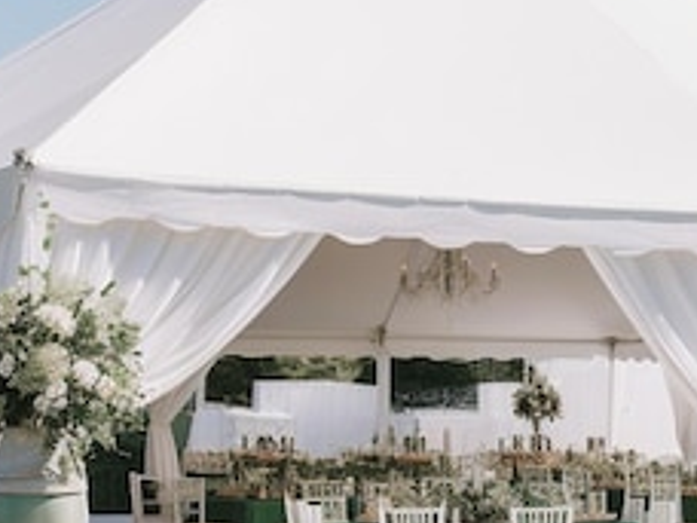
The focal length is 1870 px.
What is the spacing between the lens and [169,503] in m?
15.2

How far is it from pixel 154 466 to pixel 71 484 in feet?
33.8

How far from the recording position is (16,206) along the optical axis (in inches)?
363

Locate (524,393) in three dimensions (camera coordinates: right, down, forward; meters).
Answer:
(2.03, 1.52, 21.58)

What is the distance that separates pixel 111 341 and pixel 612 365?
13.4 m

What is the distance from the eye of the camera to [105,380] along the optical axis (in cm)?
815

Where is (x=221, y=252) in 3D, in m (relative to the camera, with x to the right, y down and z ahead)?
(-0.66, -0.05, 9.77)

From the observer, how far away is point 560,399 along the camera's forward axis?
872 inches

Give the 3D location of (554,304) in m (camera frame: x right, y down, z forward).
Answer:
(2.08, 0.43, 18.86)

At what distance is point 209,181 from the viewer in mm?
9603

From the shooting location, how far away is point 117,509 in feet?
79.2

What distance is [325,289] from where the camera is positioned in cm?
1813

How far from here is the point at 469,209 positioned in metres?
9.93

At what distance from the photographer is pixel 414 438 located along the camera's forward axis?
64.3 ft

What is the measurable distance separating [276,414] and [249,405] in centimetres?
482
